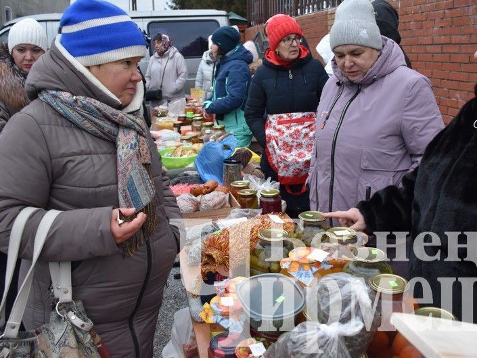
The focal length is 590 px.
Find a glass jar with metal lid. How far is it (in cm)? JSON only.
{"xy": [367, 263], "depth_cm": 151.0}
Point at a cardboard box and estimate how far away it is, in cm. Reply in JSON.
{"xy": [214, 212], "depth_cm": 256.9}
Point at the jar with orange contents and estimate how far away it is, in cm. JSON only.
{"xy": [305, 265], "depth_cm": 159.8}
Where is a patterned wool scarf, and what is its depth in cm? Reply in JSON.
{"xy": [126, 152], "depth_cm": 167.3}
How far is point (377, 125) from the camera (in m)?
2.17
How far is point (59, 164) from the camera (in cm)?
160.5
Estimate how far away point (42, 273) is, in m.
1.67
